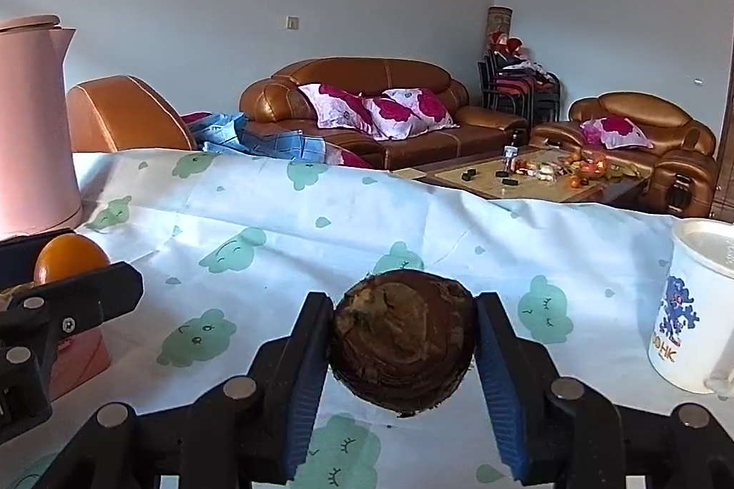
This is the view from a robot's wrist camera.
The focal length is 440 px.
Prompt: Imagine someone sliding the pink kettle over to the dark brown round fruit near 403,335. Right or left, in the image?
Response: right

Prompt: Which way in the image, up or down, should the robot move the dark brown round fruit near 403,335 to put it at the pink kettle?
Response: up

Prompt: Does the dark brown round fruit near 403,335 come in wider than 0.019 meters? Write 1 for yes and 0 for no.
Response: 1

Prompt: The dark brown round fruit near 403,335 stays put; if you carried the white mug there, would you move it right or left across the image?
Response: left

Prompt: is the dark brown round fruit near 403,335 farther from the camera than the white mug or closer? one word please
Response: closer

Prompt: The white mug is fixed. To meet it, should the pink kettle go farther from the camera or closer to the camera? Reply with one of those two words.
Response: closer

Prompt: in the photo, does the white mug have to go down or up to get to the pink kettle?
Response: up

